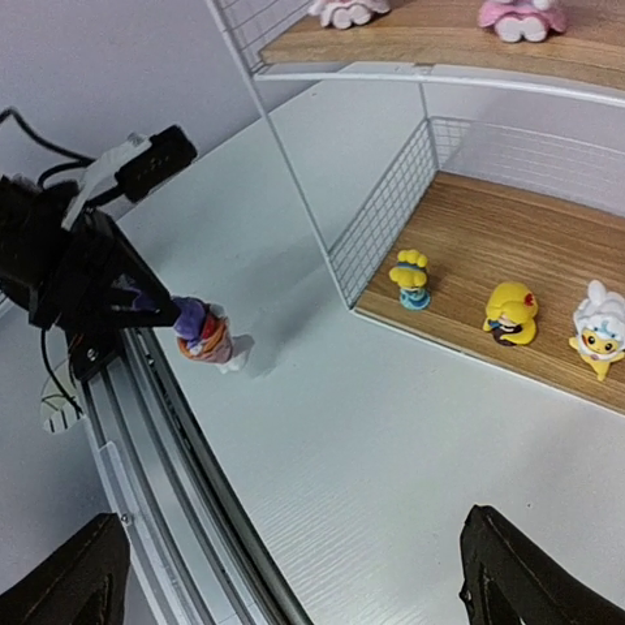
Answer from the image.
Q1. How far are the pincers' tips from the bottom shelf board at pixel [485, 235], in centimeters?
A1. 36.4 centimeters

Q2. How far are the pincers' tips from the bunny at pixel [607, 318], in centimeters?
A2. 25.1 centimeters

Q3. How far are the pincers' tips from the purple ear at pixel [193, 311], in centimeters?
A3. 25.6 centimeters

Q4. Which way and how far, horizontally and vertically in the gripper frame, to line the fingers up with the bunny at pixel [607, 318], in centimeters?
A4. 20.1 centimeters right / 2.0 centimeters down

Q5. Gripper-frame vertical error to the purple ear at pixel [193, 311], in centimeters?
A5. 5.8 centimeters down

